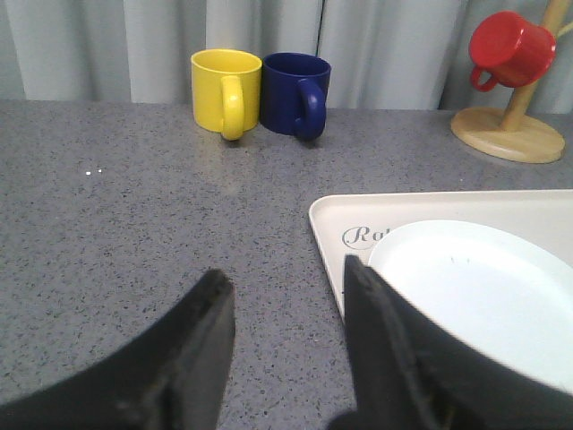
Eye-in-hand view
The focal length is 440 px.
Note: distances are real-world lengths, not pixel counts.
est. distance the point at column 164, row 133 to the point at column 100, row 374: 50.4 cm.
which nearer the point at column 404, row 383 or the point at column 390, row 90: The point at column 404, row 383.
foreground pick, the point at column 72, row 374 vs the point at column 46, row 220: The point at column 72, row 374.
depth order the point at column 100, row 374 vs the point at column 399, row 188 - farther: The point at column 399, row 188.
